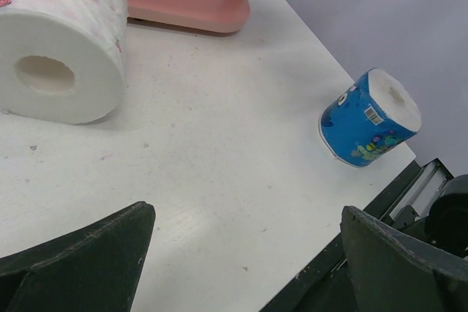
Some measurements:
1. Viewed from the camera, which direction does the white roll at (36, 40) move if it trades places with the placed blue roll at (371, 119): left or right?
Right.
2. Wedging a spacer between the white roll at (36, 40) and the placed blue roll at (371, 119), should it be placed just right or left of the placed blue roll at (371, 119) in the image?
Left.
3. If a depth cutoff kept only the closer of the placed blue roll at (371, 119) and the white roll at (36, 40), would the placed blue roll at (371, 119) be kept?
No.
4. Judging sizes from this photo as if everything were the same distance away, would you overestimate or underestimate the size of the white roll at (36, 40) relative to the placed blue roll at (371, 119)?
Overestimate.
